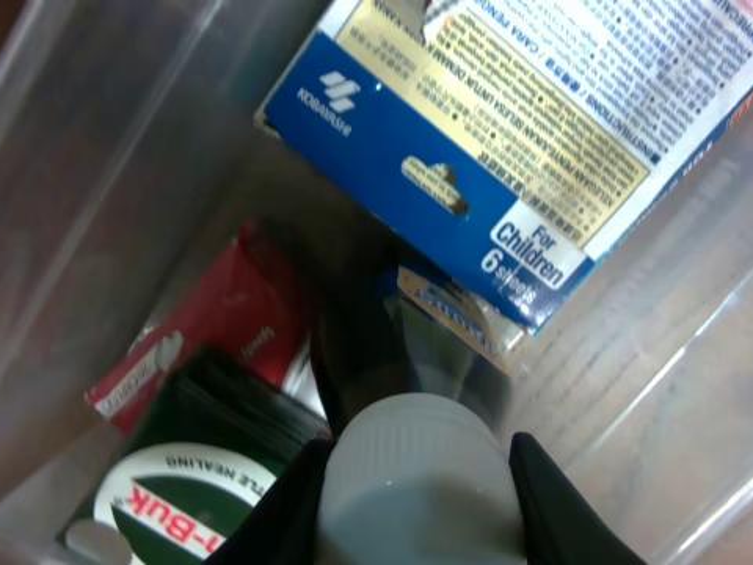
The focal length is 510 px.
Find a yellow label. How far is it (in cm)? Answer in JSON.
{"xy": [461, 79], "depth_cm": 13.5}
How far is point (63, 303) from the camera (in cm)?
18.3
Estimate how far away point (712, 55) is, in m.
0.14
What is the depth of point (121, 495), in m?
0.13
